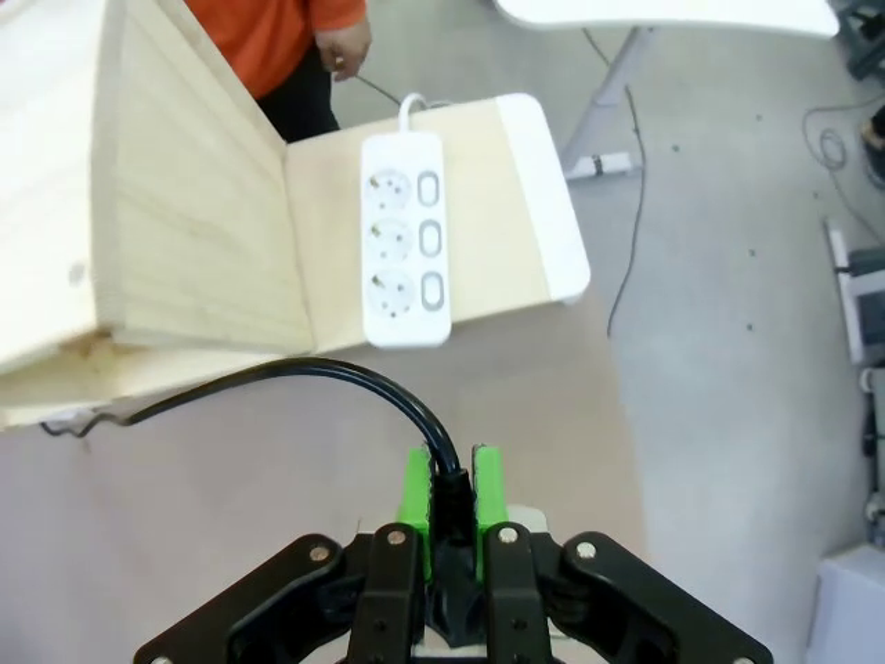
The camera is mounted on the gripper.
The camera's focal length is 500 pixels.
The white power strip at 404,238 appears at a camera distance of 39cm.
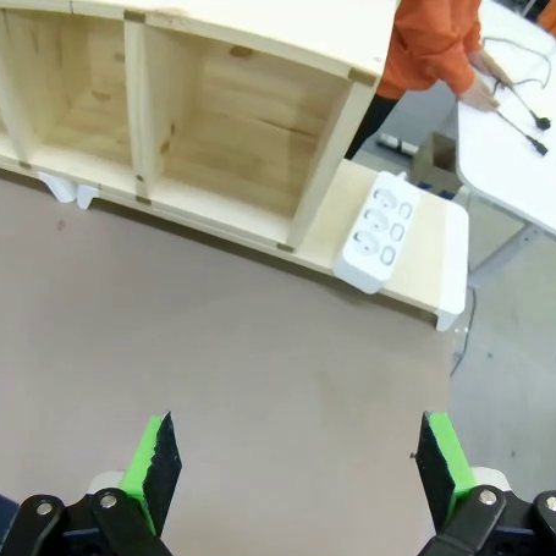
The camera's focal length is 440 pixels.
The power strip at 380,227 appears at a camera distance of 56cm.
